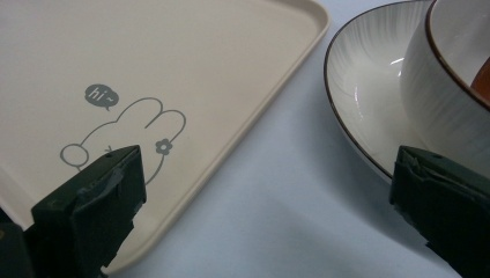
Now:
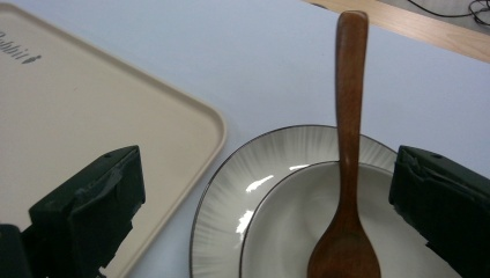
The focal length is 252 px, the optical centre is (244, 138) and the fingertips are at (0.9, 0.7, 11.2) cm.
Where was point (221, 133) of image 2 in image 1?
[321, 23]
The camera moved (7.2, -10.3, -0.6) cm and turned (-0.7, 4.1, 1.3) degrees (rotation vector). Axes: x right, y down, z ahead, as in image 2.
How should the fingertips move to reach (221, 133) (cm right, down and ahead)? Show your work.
Match in image 1: (321, 23)
Lens distortion: small
Corrected for the turn = (321, 23) rotated by (0.7, -4.1, -1.3) degrees = (299, 20)
Shift in y = 20 - 133 = -113 px
Pixels from centre = 20 - 138 = -118 px
Depth = (focal length * move down - pixels from centre * move ahead) / shift = (252 * (-10.3) - (-118) * (-0.6)) / (-113) = (-2595.6 - 70.8) / (-113) = -2666.4 / (-113) = 23.6 cm
Right of the camera = (x - centre x) * depth / focal length = (221 - 244) * 23.6 / 252 = -2.2 cm
Down from the camera = (y - centre y) * depth / focal length = (133 - 138) * 23.6 / 252 = -0.5 cm
From the fingertips = (right, down, depth) - fingertips = (-2.2, -0.5, 23.6) - (0.9, 0.7, 11.2) = (-3.1, -1.2, 12.4) cm
Between the fingers? no
